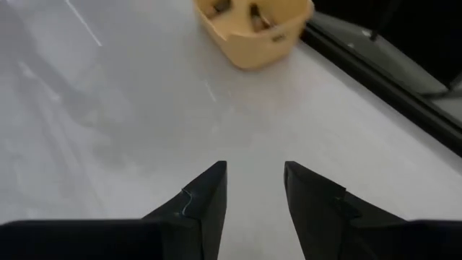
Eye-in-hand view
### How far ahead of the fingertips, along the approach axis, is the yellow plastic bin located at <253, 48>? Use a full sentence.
Along where the gripper points, the separation between its tips and the yellow plastic bin located at <253, 48> is 17.1 cm.

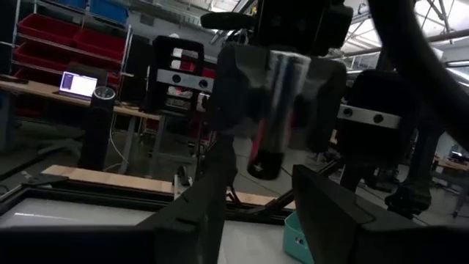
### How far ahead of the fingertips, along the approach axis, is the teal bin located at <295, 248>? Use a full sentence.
Along where the gripper points, the separation between its tips and the teal bin located at <295, 248> is 26.9 cm.

